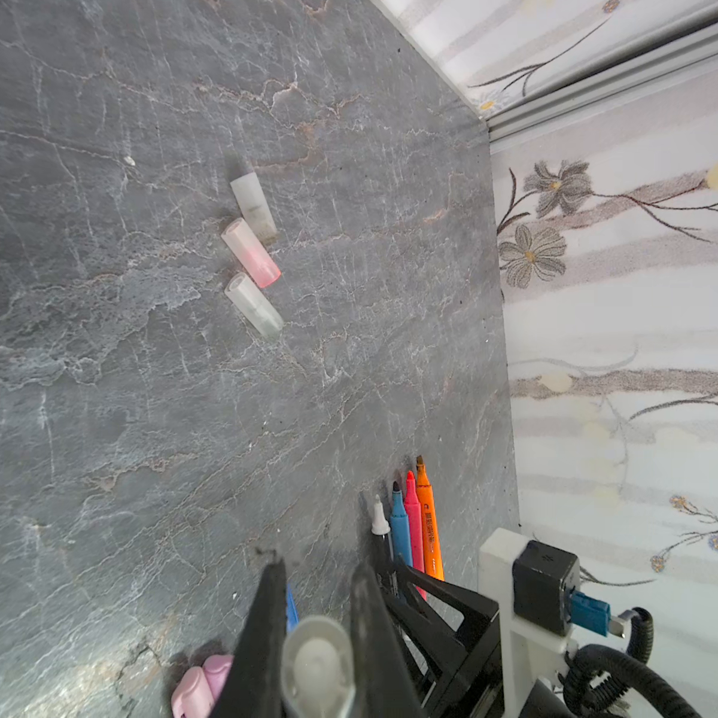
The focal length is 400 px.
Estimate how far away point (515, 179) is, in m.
0.687
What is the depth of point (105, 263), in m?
0.171
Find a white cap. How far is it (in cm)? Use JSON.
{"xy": [317, 658], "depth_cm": 6.5}
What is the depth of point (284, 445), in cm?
24.7
